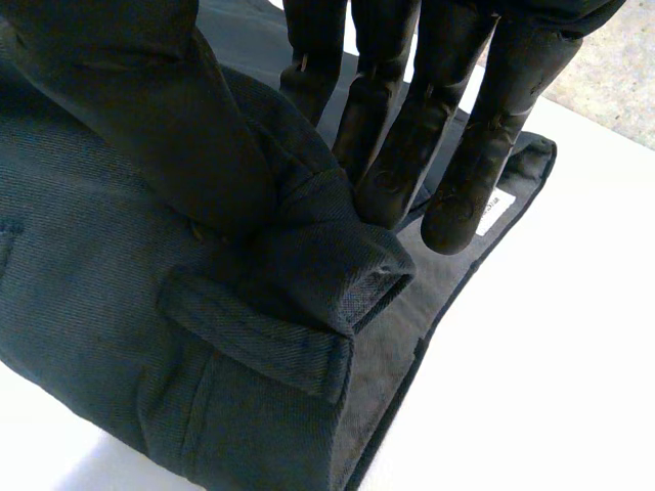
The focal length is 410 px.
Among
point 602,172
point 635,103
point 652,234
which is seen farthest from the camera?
point 635,103

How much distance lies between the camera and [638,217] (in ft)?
1.138

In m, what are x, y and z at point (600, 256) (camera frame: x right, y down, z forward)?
(0.189, 0.010, 0.273)

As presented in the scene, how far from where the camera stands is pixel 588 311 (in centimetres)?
22.4

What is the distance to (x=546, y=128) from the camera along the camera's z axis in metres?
0.460

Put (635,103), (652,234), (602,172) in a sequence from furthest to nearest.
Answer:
(635,103) > (602,172) > (652,234)

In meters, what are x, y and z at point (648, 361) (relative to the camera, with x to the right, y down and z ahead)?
(0.169, 0.062, 0.208)

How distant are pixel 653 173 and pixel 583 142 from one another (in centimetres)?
8.8

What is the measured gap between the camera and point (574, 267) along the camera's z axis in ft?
0.826

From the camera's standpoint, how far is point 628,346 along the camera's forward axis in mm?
213

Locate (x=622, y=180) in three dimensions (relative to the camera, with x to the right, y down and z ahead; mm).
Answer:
(306, -63, 409)

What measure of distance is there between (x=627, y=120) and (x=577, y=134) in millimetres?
135

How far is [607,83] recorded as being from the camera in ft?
1.789

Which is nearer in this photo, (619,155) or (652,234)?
(652,234)

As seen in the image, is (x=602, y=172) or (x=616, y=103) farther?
(x=616, y=103)

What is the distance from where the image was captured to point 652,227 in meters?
0.339

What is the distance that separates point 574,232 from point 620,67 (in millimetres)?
395

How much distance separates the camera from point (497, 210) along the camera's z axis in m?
0.275

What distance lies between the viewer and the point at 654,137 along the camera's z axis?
0.549 metres

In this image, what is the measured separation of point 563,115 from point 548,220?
33.8 centimetres

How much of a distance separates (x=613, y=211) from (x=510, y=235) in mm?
153

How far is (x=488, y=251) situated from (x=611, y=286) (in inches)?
3.38

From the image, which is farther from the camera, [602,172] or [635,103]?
[635,103]
